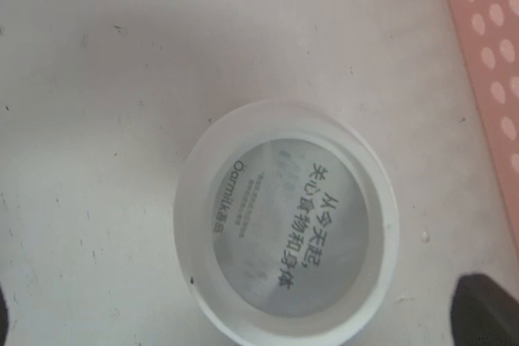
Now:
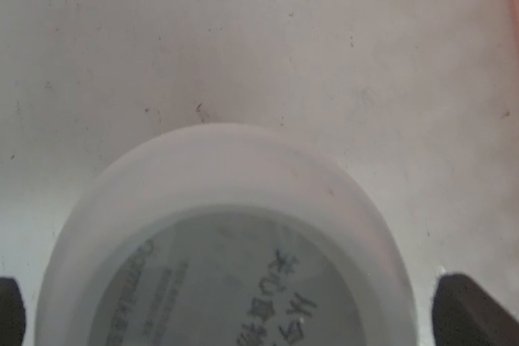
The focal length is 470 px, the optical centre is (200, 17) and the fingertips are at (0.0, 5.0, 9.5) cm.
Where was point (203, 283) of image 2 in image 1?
[271, 188]
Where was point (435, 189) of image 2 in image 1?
[416, 174]
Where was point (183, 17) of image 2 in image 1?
[233, 54]
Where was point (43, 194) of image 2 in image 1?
[137, 179]
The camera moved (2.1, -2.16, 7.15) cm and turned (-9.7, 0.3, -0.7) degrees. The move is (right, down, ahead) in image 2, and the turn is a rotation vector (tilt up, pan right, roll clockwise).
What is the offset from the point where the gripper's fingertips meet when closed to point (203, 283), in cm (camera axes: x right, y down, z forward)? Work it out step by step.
Same point in image 1: (271, 188)
Lens distortion: small
Corrected for the turn = (271, 188) rotated by (9.7, -0.3, 0.7) degrees = (264, 103)
Shift in y = 103 - 283 = -180 px
Pixels from centre = 103 - 17 = 86 px
Depth = (focal length · move down - pixels from centre · move ahead) / shift = (470 · (-2.16) - 86 · 7.15) / (-180) = (-1015.2 - 614.9) / (-180) = -1630.1 / (-180) = 9.1 cm
Right of the camera ≈ 0.0 cm
Down from the camera ≈ 4.8 cm
From the fingertips = (right, down, depth) - fingertips = (0.0, 4.8, 9.1) - (0.0, 5.0, 9.5) = (0.0, -0.2, -0.4) cm
Between the fingers? yes
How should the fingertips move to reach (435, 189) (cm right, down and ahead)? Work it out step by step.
Same point in image 1: (416, 174)
Lens distortion: small
Corrected for the turn = (416, 174) rotated by (9.7, -0.3, 0.7) degrees = (403, 92)
Shift in y = 92 - 189 = -97 px
Pixels from centre = 92 - 17 = 75 px
Depth = (focal length · move down - pixels from centre · move ahead) / shift = (470 · (-2.16) - 75 · 7.15) / (-97) = (-1015.2 - 536.25) / (-97) = -1551.45 / (-97) = 16.0 cm
Right of the camera ≈ 8.0 cm
Down from the camera ≈ 5.5 cm
From the fingertips = (right, down, depth) - fingertips = (8.0, 5.5, 16.0) - (0.0, 5.0, 9.5) = (8.0, 0.5, 6.5) cm
Between the fingers? no
